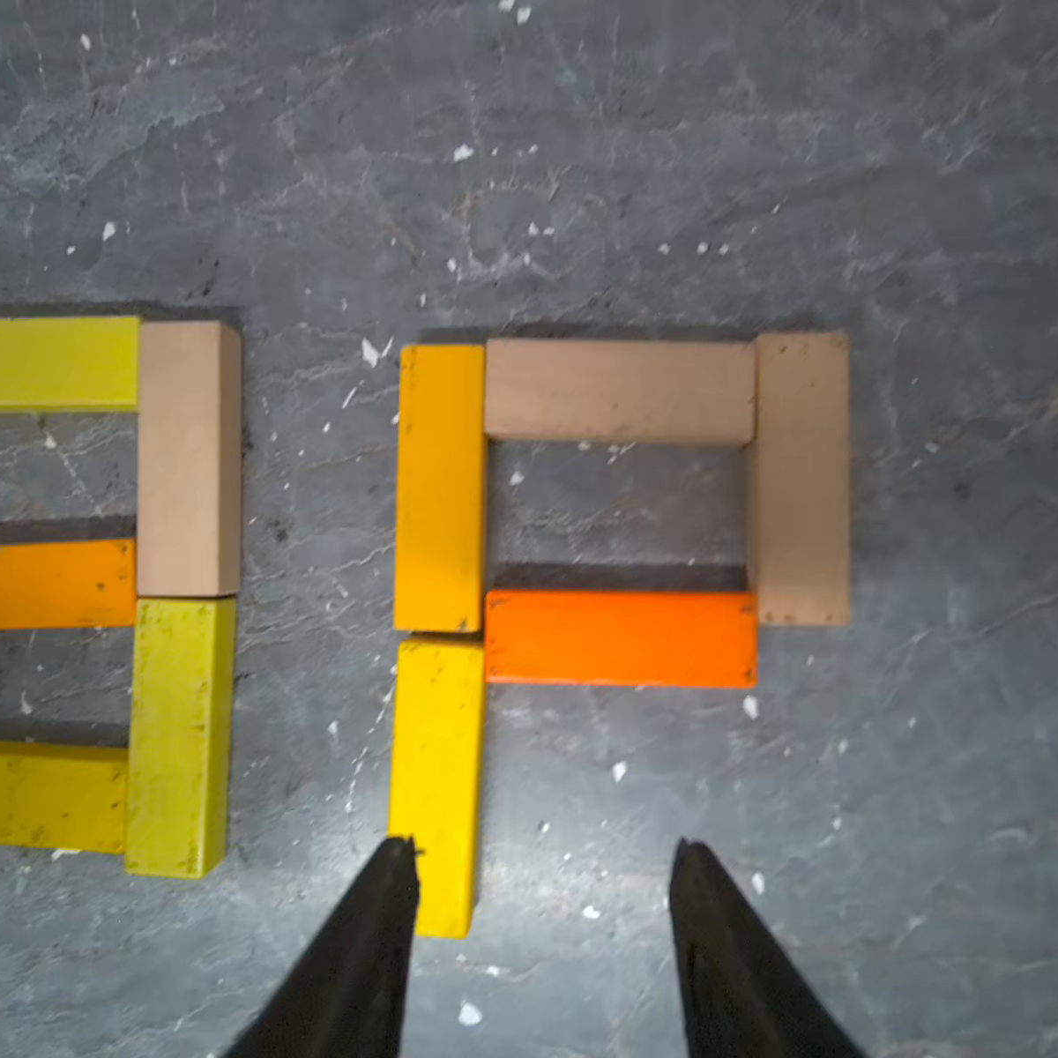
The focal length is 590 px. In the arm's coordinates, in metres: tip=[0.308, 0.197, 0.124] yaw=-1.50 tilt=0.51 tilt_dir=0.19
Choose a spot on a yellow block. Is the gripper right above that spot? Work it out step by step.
Yellow block: at (443, 443)
Where the gripper would land: (575, 698)
Offset right in the picture ≈ -0.044 m
Offset up in the picture ≈ 0.082 m
Picture right, in the arm's axes = (cos(yaw), sin(yaw)) = (cos(-1.50), sin(-1.50)) = (0.071, -0.997)
Picture up, in the arm's axes = (-sin(yaw), cos(yaw)) = (0.997, 0.071)
Move = offset right × picture right + offset up × picture up = -0.044 × (0.071, -0.997) + 0.082 × (0.997, 0.071) = (0.079, 0.050) m
New position = tip + move = (0.308, 0.197) + (0.079, 0.050) = (0.387, 0.247) m
Distance to move = √(0.079² + 0.050²) = 0.093 m
Lined up (within 0.02 m)? 0.093 ≥ 0.02, so no
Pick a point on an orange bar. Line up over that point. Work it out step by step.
Orange bar: at (561, 637)
Where the gripper would land: (575, 698)
Offset right in the picture ≈ -0.004 m
Offset up in the picture ≈ 0.021 m
Picture right, in the arm's axes = (cos(yaw), sin(yaw)) = (cos(-1.50), sin(-1.50)) = (0.071, -0.997)
Picture up, in the arm's axes = (-sin(yaw), cos(yaw)) = (0.997, 0.071)
Move = offset right × picture right + offset up × picture up = -0.004 × (0.071, -0.997) + 0.021 × (0.997, 0.071) = (0.021, 0.005) m
New position = tip + move = (0.308, 0.197) + (0.021, 0.005) = (0.329, 0.202) m
Distance to move = √(0.021² + 0.005²) = 0.022 m
Lined up already (within 0.02 m)? 0.022 ≥ 0.02, so no
